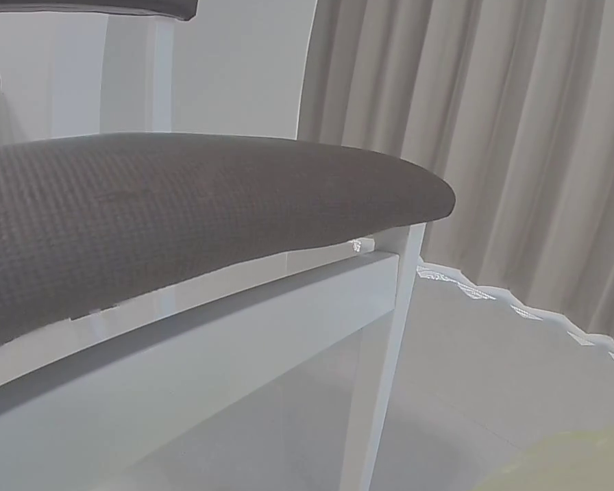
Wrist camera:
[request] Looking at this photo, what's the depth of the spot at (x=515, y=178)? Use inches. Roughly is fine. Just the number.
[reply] 46
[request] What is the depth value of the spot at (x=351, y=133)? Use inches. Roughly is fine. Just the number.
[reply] 70
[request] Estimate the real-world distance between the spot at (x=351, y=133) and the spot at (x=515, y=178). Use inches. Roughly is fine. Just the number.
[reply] 34
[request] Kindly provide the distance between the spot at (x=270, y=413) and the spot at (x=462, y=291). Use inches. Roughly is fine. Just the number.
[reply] 38
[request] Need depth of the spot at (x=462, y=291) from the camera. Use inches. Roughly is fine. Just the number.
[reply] 51
